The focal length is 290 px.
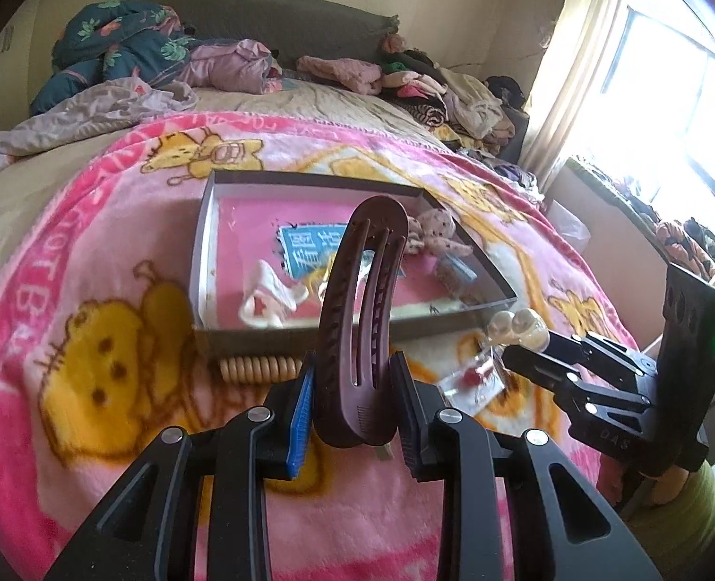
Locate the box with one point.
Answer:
[202, 254]

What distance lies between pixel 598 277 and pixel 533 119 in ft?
3.575

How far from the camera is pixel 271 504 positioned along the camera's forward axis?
131 mm

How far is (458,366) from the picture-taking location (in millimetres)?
242

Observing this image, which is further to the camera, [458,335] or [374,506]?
[458,335]

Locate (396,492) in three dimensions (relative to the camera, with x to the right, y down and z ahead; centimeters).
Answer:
(2.6, 13.3, 15.8)

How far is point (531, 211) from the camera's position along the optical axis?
62.8 cm

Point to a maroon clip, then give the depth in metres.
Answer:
[361,315], 0.126 metres

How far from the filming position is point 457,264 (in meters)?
0.292

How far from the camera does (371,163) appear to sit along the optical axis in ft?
1.738

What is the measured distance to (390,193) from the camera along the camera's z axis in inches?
15.66

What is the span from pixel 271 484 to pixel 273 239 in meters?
0.224

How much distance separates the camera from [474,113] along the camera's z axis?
141.7cm

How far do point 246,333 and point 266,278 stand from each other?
56 mm

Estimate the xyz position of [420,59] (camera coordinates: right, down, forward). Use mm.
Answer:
(424, -1533, 1454)

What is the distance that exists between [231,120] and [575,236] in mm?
1746

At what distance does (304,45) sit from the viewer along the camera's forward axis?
131.9cm

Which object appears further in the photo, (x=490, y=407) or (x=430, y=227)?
(x=430, y=227)

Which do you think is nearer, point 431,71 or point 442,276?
point 442,276
